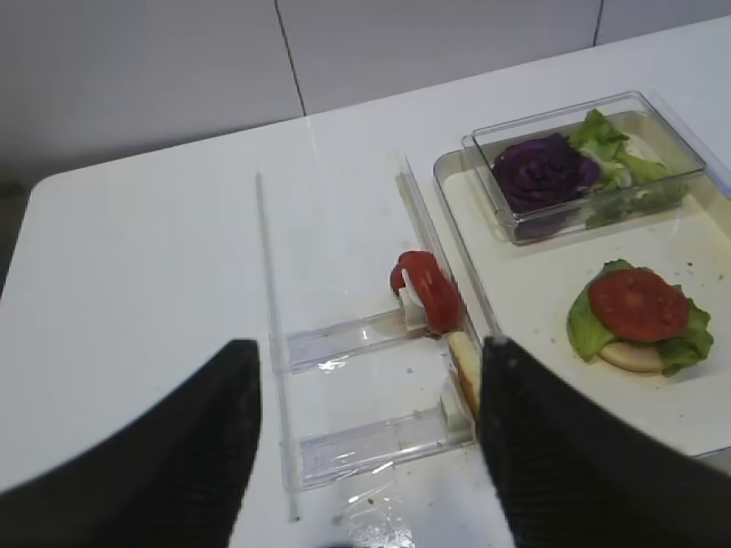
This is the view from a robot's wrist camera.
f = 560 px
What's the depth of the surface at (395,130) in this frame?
70.4 cm.
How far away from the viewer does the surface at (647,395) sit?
44.6 cm.
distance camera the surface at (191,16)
63.0 cm.
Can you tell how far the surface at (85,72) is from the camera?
65.8 cm.
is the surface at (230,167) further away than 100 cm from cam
No.
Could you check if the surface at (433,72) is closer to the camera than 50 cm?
No.
